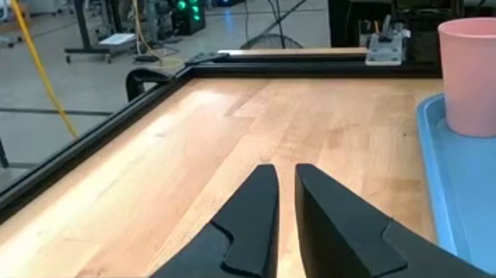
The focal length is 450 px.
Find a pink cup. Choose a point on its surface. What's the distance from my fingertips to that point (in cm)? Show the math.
Where the fingertips would meet: at (280, 178), depth ≈ 11.0 cm
Pink cup: at (484, 44), depth ≈ 41.4 cm
Ahead = object depth - fingertip depth = 41.4 - 11.0 = 30.4 cm
Right of the fingertips ≈ 21.6 cm
Down from the fingertips ≈ -7.0 cm
Total distance = √(ahead² + right² + down²) = √(30.4² + 21.6² + (-7.0)²) = 37.9 cm
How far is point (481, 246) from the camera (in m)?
0.31
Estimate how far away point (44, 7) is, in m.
5.37
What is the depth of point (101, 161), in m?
0.51
